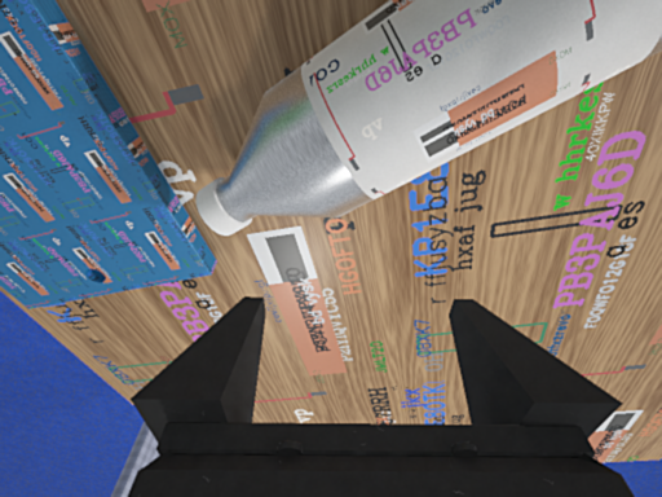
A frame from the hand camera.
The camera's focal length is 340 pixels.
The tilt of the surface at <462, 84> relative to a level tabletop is 7 deg.
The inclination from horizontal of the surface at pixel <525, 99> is 24 deg.
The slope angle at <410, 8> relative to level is 63 deg.
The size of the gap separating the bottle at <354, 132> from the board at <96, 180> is 3.9 centimetres.
